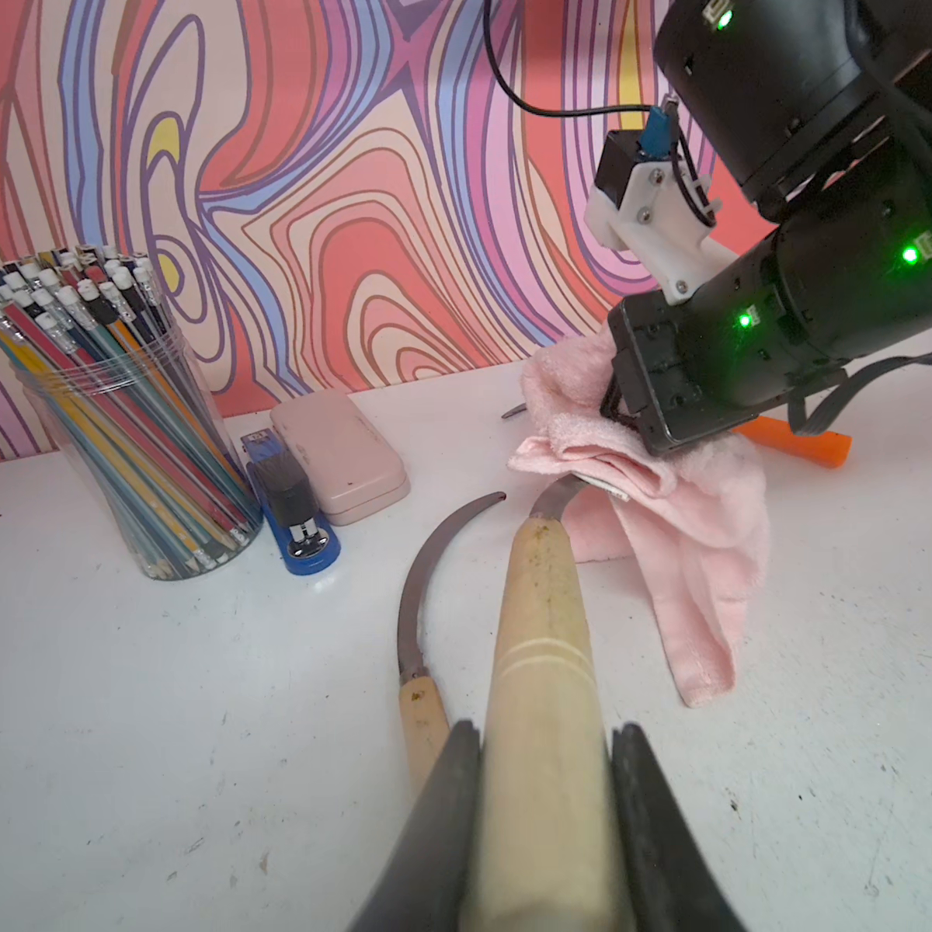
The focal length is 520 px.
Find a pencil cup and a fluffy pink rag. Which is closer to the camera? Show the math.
Pencil cup: at (126, 412), depth ≈ 30.0 cm
Fluffy pink rag: at (691, 522), depth ≈ 26.8 cm
Comparison: 26.8 < 30.0
Closer: fluffy pink rag
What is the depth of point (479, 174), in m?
0.531
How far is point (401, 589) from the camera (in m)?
0.345
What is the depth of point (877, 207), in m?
0.162
